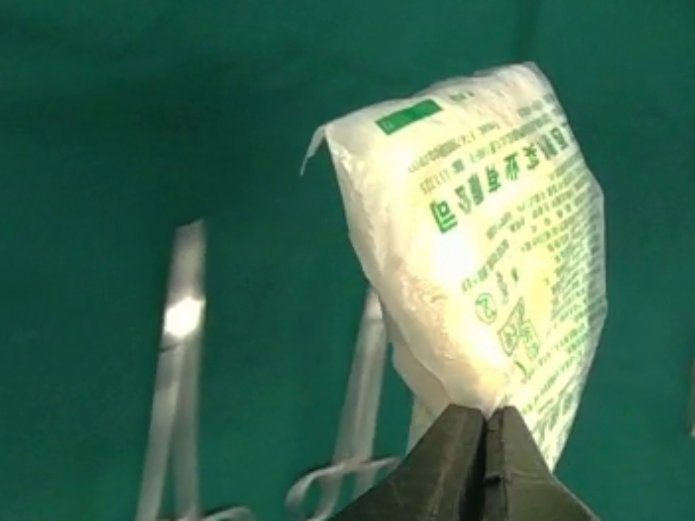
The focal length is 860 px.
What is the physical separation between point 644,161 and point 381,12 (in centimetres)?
19.2

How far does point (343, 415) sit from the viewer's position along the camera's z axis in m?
0.36

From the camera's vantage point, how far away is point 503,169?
0.476ft

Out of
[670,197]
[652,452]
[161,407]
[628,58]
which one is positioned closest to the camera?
[161,407]

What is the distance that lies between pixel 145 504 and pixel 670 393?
0.34m

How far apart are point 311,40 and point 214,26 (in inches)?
1.44

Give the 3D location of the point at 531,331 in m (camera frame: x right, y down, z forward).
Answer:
(0.032, 0.012, 0.144)

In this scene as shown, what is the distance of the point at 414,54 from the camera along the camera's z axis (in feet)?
1.12

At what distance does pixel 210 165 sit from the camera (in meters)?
0.30

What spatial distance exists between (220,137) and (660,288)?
295mm

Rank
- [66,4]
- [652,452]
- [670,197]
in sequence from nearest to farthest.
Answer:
[66,4] → [670,197] → [652,452]

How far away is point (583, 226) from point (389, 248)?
0.05 m

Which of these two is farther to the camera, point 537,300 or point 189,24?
point 189,24

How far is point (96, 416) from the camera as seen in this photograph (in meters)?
0.30

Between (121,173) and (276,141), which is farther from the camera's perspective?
(276,141)

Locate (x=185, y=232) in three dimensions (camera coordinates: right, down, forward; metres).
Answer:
(-0.052, -0.009, 0.304)

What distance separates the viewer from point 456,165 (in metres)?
0.14

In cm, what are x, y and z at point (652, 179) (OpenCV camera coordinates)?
(16.8, -4.5, 45.5)

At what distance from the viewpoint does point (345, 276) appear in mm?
348

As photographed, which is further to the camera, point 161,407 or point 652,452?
point 652,452

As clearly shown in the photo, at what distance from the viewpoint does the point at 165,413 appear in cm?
31.4

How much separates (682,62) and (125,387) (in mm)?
328

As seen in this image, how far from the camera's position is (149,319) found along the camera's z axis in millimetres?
303
